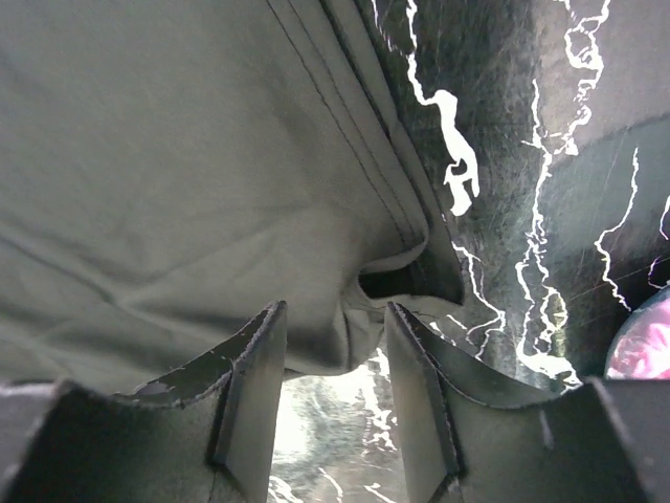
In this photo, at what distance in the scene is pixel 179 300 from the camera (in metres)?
0.23

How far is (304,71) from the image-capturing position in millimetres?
154

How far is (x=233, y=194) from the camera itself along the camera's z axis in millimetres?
186

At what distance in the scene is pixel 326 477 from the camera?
12.07 inches

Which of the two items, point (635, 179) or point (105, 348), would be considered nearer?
point (635, 179)

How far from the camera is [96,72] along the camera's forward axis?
16.3cm

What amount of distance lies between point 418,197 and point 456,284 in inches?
1.96

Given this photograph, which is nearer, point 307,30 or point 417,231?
point 307,30

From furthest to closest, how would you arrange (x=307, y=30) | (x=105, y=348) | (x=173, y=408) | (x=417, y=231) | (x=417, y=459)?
(x=105, y=348) > (x=417, y=231) > (x=307, y=30) > (x=417, y=459) > (x=173, y=408)

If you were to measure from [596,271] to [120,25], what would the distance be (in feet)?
0.73

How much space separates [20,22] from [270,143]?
105mm

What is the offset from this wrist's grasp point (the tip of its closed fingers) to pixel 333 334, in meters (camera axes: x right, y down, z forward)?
(-0.001, 0.023, 0.070)

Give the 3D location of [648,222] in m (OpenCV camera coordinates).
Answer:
(0.129, -0.014, 0.169)

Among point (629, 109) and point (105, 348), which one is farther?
point (105, 348)

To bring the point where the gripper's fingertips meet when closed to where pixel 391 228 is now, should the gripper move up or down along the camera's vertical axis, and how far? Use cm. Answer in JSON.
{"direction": "up", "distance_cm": 3.2}

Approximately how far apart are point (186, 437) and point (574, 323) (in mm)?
201

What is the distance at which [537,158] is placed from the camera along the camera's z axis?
161 mm

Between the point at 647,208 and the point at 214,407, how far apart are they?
18.3 cm

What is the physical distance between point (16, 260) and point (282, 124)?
0.570ft

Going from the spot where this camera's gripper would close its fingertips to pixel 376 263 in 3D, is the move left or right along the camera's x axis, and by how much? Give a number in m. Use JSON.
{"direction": "right", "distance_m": 0.019}

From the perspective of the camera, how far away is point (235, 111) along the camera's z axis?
165 mm

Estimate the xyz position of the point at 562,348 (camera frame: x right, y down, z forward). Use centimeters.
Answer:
(11.6, 4.8, 21.1)

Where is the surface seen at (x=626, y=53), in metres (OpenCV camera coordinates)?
(0.098, -0.069, 0.138)

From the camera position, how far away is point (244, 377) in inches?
3.32

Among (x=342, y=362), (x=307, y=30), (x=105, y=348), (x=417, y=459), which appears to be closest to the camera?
(x=417, y=459)

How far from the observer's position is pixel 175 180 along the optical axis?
186mm

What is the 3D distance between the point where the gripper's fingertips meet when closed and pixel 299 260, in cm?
5.7
